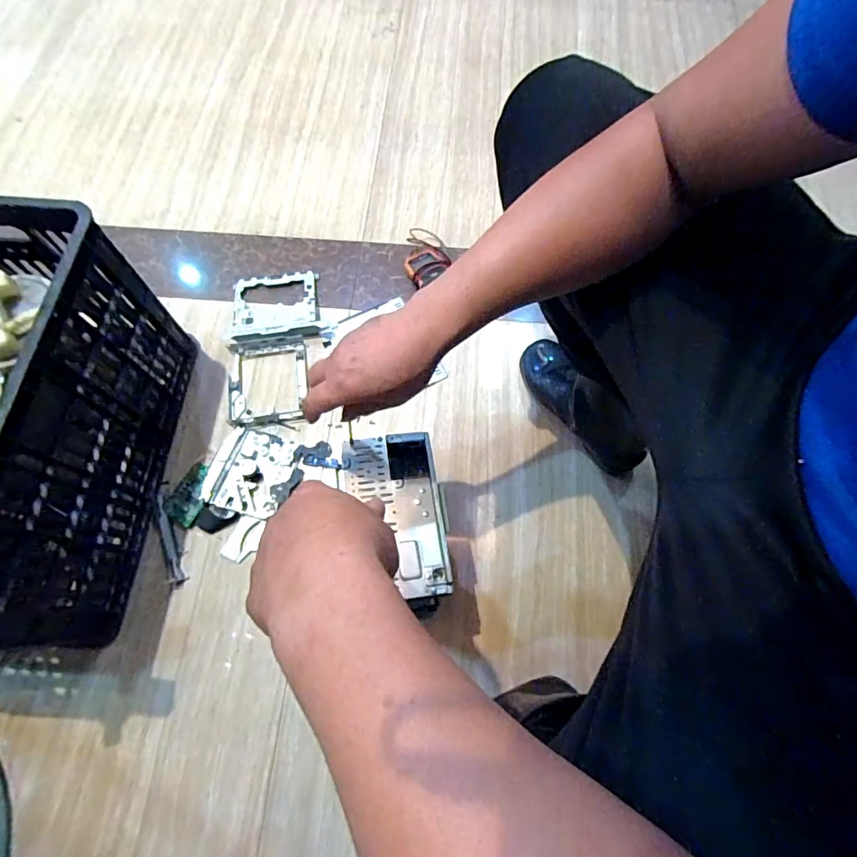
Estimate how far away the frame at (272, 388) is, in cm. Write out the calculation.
Edge pixels: (268, 340), (268, 425)
Real size ≈ 13.8 cm
Apparent size = 425 - 340 = 85 px
Focal length ≈ 470 px
Depth = focal length · real size / apparent size = 470 · 13.8 / 85 = 76.3 cm
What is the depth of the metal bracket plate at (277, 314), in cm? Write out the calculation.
Edge pixels: (230, 324), (324, 324)
Real size ≈ 16.1 cm
Apparent size = 324 - 230 = 94 px
Depth = focal length · real size / apparent size = 470 · 16.1 / 94 = 80.5 cm
